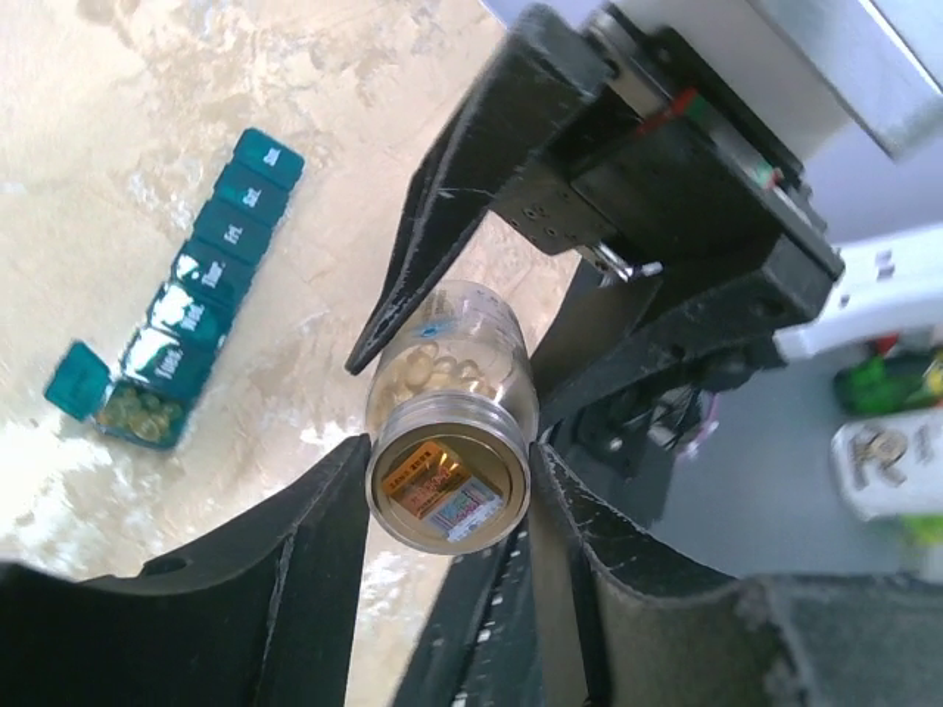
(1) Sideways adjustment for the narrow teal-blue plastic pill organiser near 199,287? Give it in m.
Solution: 0.144 m to the left
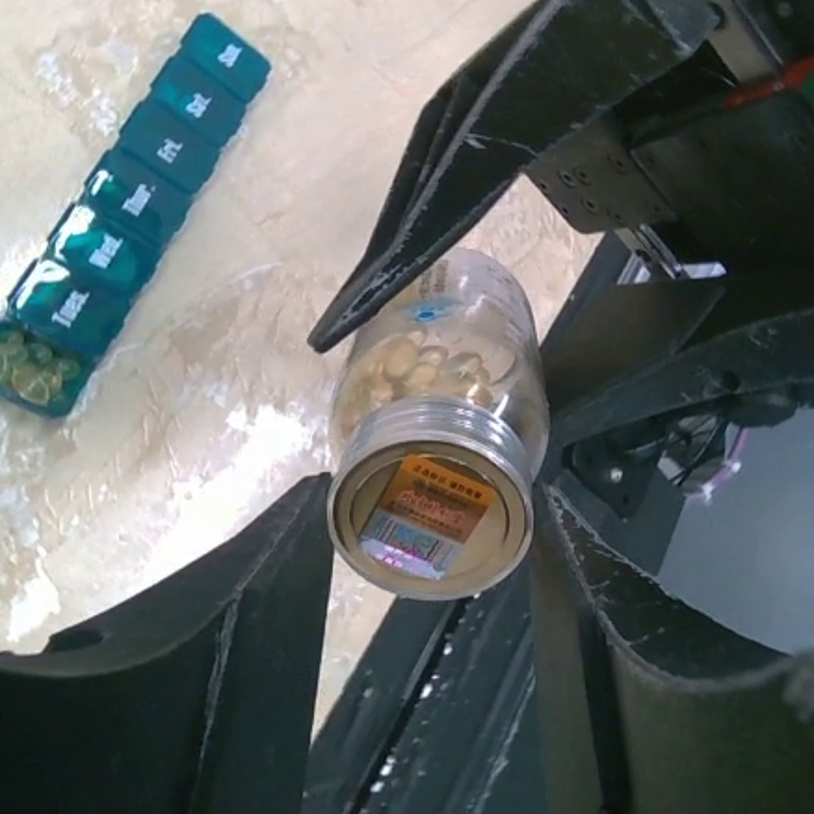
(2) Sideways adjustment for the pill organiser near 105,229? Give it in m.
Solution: 0.143 m to the left
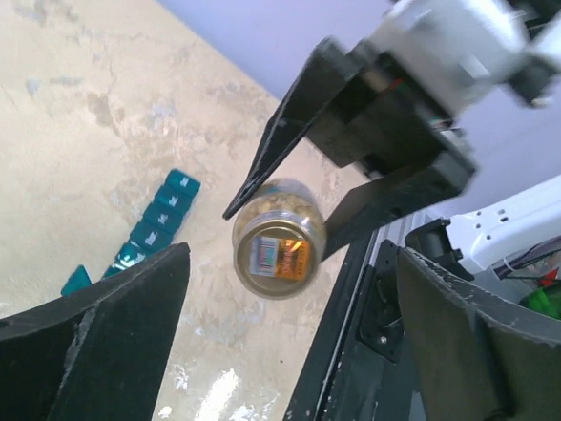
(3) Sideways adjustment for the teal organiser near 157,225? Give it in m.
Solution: 0.156 m to the left
